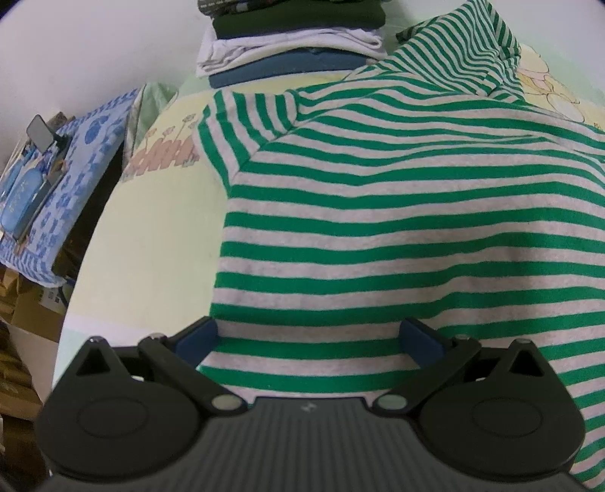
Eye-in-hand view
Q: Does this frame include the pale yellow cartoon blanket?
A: Yes
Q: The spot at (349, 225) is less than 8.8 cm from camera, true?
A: No
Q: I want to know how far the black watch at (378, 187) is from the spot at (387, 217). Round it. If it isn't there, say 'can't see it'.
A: can't see it
